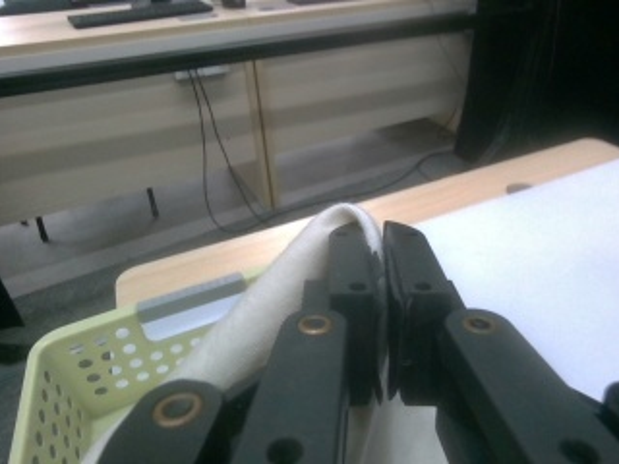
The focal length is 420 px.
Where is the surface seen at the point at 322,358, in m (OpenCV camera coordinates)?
(0.002, 0.019, 0.064)

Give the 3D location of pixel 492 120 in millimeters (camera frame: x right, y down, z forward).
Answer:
(702, -427, 1565)

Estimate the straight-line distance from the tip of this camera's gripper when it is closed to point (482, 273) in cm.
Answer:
35.1

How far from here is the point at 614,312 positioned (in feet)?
1.215

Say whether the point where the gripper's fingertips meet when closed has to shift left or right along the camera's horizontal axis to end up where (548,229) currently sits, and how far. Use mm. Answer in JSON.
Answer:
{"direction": "right", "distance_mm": 263}

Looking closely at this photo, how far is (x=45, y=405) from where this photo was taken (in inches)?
10.32

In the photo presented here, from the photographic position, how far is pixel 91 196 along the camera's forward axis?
133.3 cm

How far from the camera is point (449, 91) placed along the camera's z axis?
1.816 metres

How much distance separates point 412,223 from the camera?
1.745 feet

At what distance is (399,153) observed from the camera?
203.0 cm

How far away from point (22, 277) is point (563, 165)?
5.128 feet

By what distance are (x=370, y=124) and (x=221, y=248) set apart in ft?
4.414

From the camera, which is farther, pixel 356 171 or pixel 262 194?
pixel 356 171

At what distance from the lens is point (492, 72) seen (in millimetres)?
1465

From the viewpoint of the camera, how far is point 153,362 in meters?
0.325

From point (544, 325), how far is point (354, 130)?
143.0 cm

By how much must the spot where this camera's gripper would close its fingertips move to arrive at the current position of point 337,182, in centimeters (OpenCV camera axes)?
(10.8, -22.2, 171.8)

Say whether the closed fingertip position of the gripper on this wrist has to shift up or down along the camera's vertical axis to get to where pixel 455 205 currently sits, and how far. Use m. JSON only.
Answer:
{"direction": "up", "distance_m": 0.042}

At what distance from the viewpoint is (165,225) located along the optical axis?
1.610m

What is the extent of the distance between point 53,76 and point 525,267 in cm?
94.4

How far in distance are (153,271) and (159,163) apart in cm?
97.4

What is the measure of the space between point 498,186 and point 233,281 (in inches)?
17.49

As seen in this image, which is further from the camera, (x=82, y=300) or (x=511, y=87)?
(x=511, y=87)

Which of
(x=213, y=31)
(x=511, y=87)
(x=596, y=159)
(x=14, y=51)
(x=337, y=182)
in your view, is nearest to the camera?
(x=596, y=159)

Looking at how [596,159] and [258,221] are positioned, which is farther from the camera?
[258,221]

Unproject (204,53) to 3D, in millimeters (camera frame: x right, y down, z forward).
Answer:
(-242, -413, 975)

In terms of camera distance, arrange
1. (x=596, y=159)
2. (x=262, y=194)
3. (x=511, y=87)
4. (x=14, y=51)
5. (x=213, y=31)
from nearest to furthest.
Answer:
(x=596, y=159) < (x=14, y=51) < (x=213, y=31) < (x=511, y=87) < (x=262, y=194)
